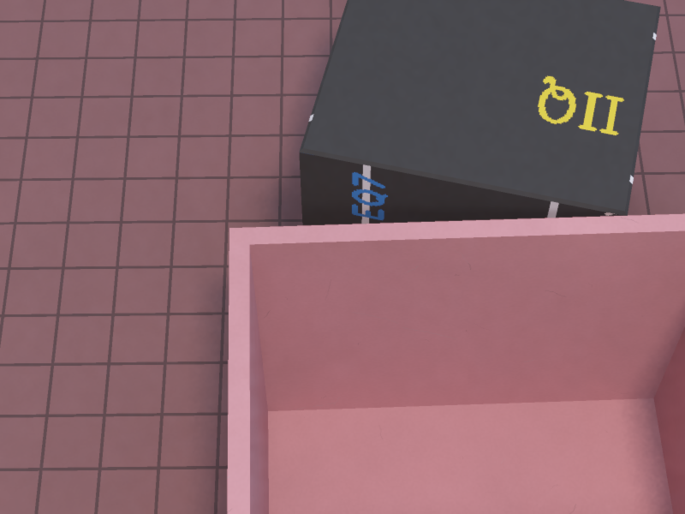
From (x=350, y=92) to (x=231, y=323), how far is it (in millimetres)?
74

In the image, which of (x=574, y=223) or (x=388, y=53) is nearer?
(x=574, y=223)

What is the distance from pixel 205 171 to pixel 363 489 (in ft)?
0.380

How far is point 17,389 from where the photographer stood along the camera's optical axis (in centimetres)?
38.9

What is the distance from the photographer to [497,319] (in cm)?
34.2

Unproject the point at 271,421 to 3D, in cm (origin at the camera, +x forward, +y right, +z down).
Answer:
(38.1, -2.0, 4.5)

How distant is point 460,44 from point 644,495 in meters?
0.129

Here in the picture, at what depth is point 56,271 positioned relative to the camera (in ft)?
1.344

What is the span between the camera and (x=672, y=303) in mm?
339

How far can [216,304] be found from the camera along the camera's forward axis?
40.4 centimetres

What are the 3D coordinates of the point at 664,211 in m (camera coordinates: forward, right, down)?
(0.420, 0.097, -0.014)

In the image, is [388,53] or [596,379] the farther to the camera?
[596,379]

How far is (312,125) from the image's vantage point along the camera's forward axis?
0.336m

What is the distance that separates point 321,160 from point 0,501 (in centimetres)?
13.0

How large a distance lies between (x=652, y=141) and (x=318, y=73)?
10.8 cm

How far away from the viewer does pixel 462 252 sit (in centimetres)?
31.5

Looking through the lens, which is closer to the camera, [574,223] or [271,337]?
[574,223]

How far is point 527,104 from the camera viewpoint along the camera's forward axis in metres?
0.339

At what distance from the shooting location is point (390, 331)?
346 millimetres

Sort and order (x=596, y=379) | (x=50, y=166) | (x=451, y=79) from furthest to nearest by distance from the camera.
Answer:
(x=50, y=166) > (x=596, y=379) > (x=451, y=79)

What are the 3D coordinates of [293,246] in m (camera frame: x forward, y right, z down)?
(0.310, -0.011, -0.002)

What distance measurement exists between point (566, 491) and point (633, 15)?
126mm

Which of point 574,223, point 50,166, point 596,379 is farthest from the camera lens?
point 50,166
